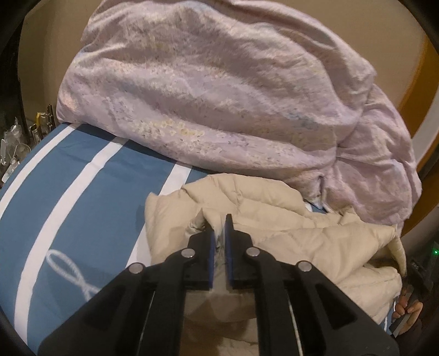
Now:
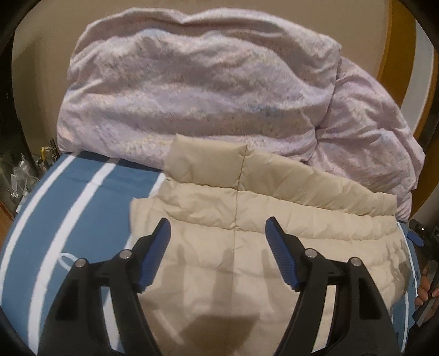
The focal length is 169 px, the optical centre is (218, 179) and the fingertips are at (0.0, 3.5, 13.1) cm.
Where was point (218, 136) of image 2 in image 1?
[247, 136]
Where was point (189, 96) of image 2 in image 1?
[227, 85]
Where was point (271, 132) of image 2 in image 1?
[300, 142]
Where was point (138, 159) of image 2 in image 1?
[153, 144]
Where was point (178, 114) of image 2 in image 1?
[210, 102]
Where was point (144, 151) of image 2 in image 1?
[161, 137]
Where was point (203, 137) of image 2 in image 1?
[231, 134]
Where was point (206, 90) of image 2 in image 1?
[247, 83]
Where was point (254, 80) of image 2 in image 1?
[299, 87]
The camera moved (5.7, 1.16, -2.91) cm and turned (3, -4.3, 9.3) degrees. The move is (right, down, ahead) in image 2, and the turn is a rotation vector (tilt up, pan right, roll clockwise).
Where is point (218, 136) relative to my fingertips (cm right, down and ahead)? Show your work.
Same point in image 1: (247, 136)
Lens distortion: small
Corrected for the turn = (247, 136) rotated by (-3, 4.3, -9.3) degrees = (253, 140)
Parallax in x = 253 − 218 = 35 px
Pixels from centre = 253 − 218 = 35 px
Depth = (focal length × move right − pixels from centre × move ahead) ÷ parallax = (169 × 5.7 − 35 × (-2.91)) ÷ 35 = (963.3 − (-101.85)) ÷ 35 = 1065.15 ÷ 35 = 30.4 cm
Right of the camera ≈ 0.0 cm
Down from the camera ≈ -7.9 cm
From the fingertips = (right, down, depth) − fingertips = (0.0, -7.9, 30.4) − (0.0, 3.5, 13.1) = (0.0, -11.4, 17.3) cm
If I closed now, would that point be between the fingertips? no
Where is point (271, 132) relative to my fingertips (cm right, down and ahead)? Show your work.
Same point in image 1: (300, 142)
Lens distortion: too large to triangulate
Depth by eye ≈ 29.0 cm
Right of the camera ≈ 9.7 cm
Down from the camera ≈ -8.6 cm
From the fingertips = (right, down, depth) − fingertips = (9.7, -8.6, 29.0) − (0.0, 3.5, 13.1) = (9.7, -12.1, 15.9) cm
If I closed now, would that point be between the fingertips? no
